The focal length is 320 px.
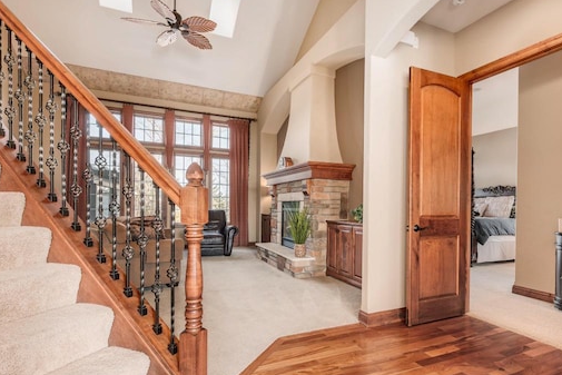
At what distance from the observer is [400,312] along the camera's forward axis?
287 centimetres

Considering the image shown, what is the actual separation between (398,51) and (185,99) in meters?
5.73

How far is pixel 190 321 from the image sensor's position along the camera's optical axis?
1530 mm

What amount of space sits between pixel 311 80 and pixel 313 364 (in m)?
4.53

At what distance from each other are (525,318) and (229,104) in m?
7.08

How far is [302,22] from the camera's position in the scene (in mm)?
6137

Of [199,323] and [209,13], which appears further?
[209,13]

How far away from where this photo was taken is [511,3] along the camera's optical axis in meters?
2.90

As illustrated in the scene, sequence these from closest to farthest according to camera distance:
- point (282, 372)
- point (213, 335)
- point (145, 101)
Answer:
1. point (282, 372)
2. point (213, 335)
3. point (145, 101)

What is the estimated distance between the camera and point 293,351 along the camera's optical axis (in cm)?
233

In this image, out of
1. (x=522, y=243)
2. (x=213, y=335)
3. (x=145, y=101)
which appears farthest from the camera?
(x=145, y=101)

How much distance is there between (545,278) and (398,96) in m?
2.71

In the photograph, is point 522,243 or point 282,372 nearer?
point 282,372

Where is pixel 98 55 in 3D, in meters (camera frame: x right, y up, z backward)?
(-3.37, 2.45, -6.50)

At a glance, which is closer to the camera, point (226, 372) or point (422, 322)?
point (226, 372)

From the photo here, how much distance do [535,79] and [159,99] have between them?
276 inches

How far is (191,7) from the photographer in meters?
5.98

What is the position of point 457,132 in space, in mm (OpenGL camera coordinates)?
(1729, 526, -2990)

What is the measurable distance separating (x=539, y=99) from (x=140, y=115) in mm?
7444

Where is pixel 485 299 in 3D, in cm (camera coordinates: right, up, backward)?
(238, -131, -341)

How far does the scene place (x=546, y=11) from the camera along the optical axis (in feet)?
8.76

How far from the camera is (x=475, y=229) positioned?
5.23 metres

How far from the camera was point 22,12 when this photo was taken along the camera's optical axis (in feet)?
19.1
